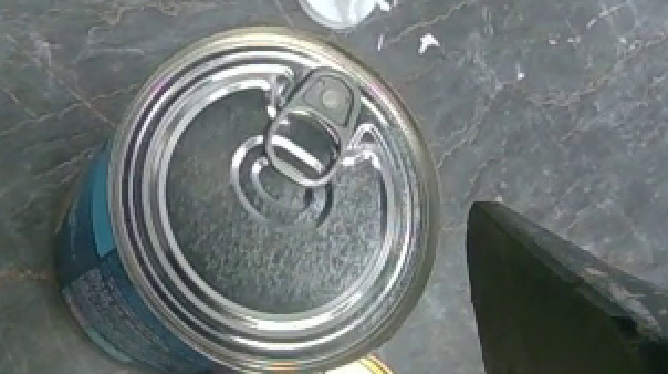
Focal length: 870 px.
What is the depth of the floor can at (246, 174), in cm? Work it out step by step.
True size ≈ 8.3 cm
Edge pixels: (246, 29), (246, 372)
Size in the image = 372 - 29 = 343 px
Distance = focal length · true size / size in the image = 870 · 8.3 / 343 = 21.1 cm
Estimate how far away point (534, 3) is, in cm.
39.2
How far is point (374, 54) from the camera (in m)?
0.358
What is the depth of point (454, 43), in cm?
37.2
